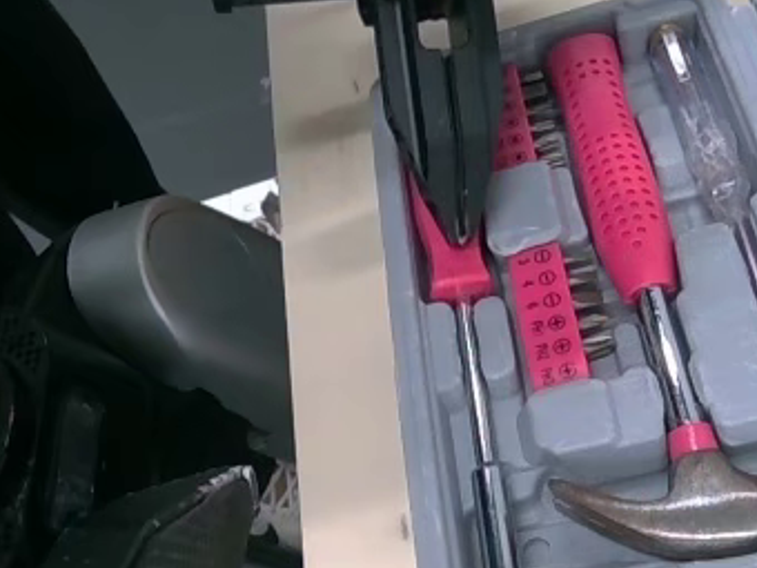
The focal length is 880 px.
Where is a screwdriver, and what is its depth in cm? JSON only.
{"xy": [709, 136], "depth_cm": 25.5}
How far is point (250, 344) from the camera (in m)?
0.417
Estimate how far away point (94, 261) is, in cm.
38.1
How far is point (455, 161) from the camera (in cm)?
24.7
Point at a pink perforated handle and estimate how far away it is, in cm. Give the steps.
Location: (624, 203)
Endpoints: (580, 176), (647, 158)
Apparent span = sqrt((647 - 580)^2 + (176 - 158)^2) = 69 px
Real span ≈ 2.0 cm
Distance from the camera = focal length * real span / apparent span = 880 * 2.0 / 69 = 25.5 cm
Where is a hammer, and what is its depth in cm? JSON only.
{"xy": [718, 513], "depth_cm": 20.5}
